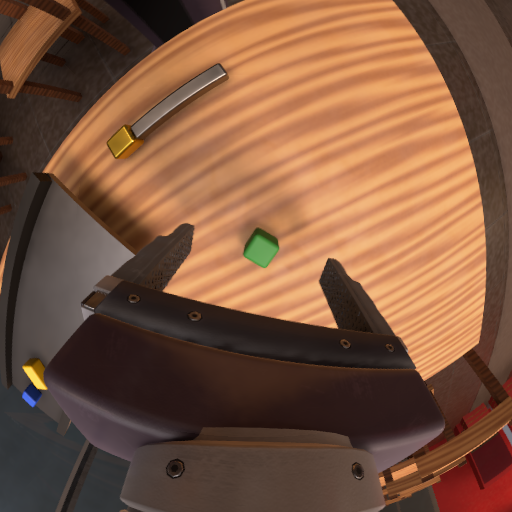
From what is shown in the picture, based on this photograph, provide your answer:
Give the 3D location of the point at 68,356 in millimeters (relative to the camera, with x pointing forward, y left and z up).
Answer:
(38, 44, -23)

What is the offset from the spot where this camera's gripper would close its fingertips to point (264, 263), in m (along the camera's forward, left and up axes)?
(0.038, -0.005, -0.008)

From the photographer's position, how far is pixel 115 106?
0.188 m

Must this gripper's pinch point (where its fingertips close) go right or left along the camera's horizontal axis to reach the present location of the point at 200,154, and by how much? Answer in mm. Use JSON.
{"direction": "left", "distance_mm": 59}

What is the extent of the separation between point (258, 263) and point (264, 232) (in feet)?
0.106

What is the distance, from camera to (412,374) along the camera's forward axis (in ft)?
0.192

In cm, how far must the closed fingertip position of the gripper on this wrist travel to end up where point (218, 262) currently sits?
8.5

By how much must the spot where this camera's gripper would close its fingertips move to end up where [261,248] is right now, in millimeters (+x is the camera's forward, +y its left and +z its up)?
(32, -2, 6)

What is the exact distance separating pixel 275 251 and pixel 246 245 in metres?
0.031

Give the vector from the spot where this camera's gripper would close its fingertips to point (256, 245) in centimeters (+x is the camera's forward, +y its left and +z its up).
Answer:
(3.1, 0.2, 0.9)

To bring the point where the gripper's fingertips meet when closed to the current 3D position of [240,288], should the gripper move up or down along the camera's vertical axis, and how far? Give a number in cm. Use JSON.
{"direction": "down", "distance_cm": 3.9}

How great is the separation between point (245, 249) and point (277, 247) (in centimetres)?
3.1

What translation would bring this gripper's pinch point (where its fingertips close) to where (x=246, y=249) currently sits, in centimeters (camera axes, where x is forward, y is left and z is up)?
(3.5, 1.2, 0.5)

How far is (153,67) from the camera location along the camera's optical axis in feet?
0.567

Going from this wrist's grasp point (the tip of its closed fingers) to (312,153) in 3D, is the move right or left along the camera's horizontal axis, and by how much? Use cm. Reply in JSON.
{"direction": "right", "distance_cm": 5.3}

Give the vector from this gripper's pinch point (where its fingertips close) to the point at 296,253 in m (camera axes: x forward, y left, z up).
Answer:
(0.065, -0.042, 0.002)

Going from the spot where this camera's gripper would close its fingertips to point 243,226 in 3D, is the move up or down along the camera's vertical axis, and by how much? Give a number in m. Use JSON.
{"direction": "up", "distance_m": 0.030}

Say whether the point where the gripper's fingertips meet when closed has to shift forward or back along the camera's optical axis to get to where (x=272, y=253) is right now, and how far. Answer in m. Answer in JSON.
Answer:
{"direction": "forward", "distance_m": 0.034}

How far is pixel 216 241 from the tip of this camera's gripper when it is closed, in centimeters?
7.9

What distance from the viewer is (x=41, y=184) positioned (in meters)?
0.148
